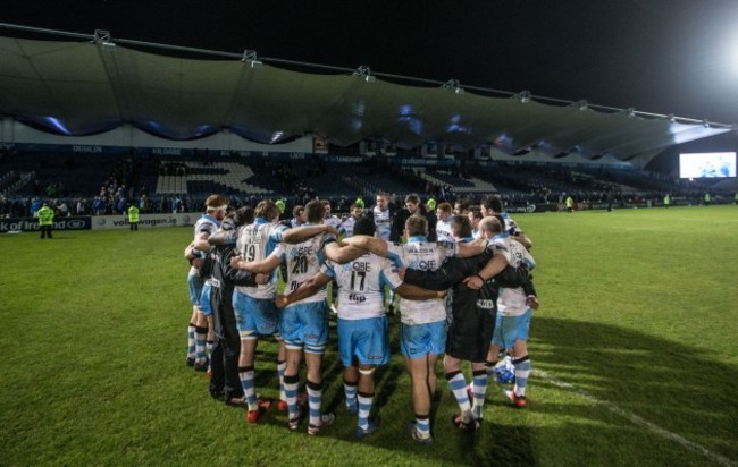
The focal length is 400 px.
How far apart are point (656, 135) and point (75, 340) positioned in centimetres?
7195

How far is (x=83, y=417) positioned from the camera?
4301mm

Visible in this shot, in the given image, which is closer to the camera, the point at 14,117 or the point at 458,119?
the point at 14,117

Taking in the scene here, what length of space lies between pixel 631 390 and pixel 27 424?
6.82 meters

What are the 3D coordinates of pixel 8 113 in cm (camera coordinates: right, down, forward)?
(-2925, -972, 3234)

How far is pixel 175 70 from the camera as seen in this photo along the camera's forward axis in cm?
2734

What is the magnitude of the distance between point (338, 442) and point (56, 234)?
78.3 ft

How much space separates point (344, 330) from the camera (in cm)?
391

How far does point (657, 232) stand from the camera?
20.6 m

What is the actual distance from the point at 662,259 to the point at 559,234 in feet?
23.3

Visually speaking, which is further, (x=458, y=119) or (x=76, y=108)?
(x=458, y=119)

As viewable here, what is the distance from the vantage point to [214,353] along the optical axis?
15.7 feet

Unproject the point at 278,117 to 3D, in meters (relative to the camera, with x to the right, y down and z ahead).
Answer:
(-8.60, -11.08, 37.97)

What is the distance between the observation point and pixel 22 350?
607cm

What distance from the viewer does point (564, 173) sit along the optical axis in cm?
5788

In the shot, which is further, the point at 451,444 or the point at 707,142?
the point at 707,142

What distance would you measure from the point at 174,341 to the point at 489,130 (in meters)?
47.2

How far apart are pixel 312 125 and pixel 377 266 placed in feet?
131

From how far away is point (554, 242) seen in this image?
1756 cm

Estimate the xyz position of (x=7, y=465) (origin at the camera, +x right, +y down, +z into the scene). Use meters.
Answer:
(-3.24, 2.08, 3.57)

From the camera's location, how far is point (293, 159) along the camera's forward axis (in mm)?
42656

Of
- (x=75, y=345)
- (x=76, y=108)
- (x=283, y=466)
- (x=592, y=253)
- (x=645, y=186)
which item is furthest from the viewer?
(x=645, y=186)

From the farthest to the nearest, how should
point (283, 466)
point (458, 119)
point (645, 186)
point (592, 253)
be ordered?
point (645, 186), point (458, 119), point (592, 253), point (283, 466)
